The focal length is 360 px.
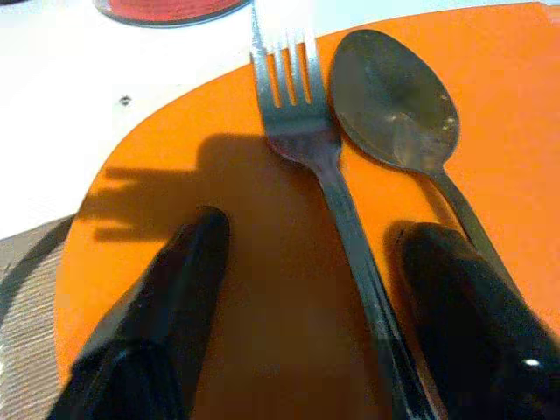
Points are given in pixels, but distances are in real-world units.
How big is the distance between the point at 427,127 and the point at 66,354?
0.410 ft

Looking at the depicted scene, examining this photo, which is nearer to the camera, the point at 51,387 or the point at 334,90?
the point at 51,387

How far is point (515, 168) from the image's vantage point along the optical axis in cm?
11.3

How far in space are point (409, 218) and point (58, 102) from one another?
153mm

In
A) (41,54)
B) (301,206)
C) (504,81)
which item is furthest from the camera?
(41,54)

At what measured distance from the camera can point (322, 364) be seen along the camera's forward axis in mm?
87

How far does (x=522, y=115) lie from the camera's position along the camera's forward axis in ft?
0.401

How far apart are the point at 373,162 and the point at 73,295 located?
0.320 feet

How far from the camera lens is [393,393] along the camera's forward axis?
0.253ft

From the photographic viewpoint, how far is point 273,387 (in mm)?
85

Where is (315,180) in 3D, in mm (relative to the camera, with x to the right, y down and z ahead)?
(10, -9, 110)

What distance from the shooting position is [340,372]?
8.6 cm

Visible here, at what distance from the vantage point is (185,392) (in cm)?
6.8

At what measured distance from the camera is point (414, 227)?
0.317ft

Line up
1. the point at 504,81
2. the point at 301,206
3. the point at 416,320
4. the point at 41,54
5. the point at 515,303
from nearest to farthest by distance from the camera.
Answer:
1. the point at 515,303
2. the point at 416,320
3. the point at 301,206
4. the point at 504,81
5. the point at 41,54

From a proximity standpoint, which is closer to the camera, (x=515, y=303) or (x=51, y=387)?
(x=515, y=303)

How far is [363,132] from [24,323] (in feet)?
0.382

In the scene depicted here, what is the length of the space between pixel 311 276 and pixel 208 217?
3.2 cm

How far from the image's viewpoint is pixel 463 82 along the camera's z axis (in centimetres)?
12.8

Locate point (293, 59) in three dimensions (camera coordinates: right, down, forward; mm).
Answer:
(4, -54, 128)

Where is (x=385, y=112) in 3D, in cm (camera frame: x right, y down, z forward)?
(3.4, -3.2, 11.8)

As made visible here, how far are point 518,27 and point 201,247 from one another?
0.474ft
